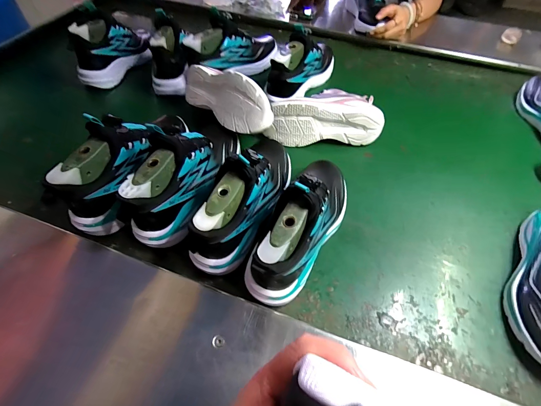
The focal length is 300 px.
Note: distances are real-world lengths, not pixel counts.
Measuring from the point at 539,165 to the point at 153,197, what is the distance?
0.690 meters

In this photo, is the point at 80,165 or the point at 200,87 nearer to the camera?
the point at 80,165

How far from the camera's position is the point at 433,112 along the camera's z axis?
658 millimetres

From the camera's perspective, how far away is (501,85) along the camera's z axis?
2.311ft

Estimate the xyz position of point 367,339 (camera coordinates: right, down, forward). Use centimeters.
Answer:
(12.8, 18.1, 39.3)

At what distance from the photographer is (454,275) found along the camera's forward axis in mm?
450

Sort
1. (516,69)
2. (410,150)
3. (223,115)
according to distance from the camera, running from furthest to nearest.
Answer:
1. (516,69)
2. (410,150)
3. (223,115)

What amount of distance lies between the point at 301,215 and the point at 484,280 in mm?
312

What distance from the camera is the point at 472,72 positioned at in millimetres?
738

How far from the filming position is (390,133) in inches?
24.34

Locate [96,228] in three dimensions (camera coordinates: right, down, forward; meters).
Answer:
(-0.267, 0.039, 0.452)

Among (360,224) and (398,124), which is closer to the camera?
(360,224)

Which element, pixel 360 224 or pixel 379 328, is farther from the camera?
pixel 360 224

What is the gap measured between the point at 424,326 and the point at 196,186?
38.5cm

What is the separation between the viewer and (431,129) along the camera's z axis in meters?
0.633

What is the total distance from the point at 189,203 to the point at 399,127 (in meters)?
0.467

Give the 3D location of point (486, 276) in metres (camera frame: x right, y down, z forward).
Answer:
(0.328, 0.112, 0.448)

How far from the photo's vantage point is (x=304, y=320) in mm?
406

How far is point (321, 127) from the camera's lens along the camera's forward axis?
0.565m

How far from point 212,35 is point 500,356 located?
0.743 meters

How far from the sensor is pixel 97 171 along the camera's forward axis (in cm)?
42.7

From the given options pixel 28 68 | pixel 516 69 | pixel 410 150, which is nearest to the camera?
pixel 410 150

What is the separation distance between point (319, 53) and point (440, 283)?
0.511 metres
